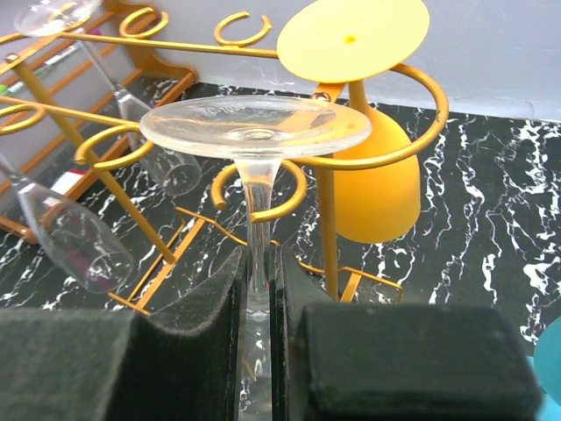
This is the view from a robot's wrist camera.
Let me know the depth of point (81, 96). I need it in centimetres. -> 72.9 centimetres
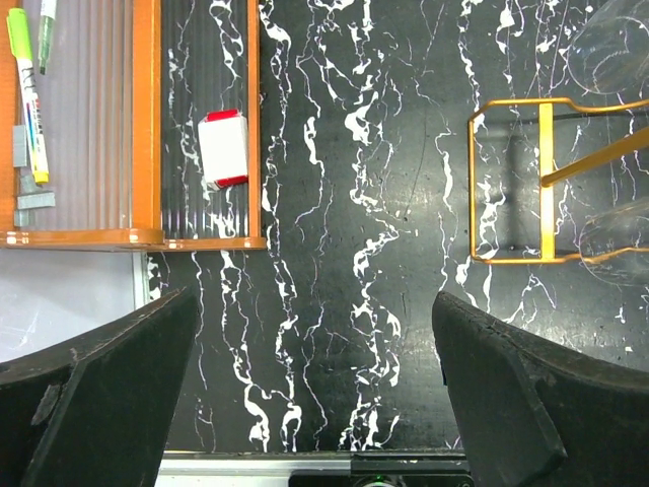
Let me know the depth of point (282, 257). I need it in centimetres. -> 44.1 centimetres
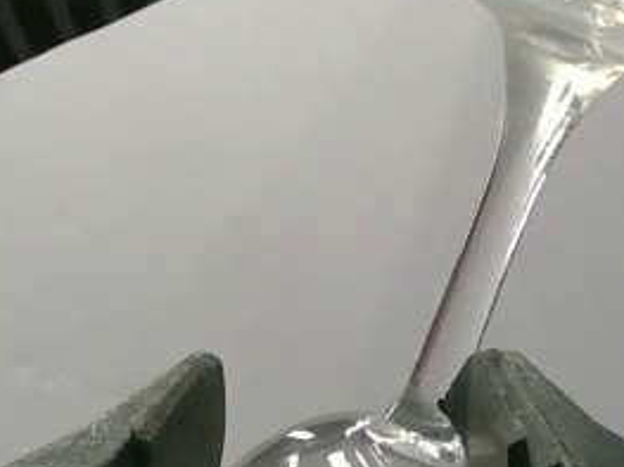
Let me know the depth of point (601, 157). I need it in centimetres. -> 76.1 centimetres
